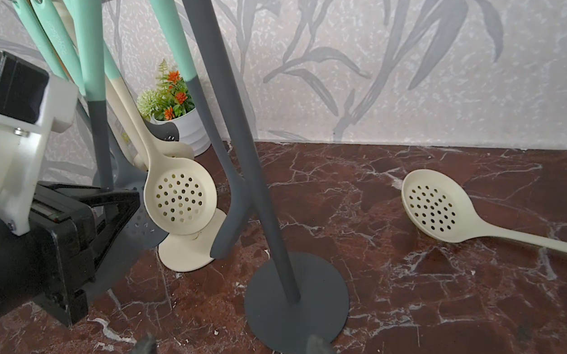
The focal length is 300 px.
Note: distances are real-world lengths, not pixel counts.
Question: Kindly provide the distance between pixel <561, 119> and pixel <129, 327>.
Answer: 72.5 cm.

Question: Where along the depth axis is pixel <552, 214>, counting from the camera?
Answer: 46.5 cm.

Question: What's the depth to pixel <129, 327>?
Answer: 43.3 cm.

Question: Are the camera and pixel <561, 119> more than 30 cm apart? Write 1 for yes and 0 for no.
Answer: 1

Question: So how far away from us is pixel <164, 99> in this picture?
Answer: 66.9 cm.

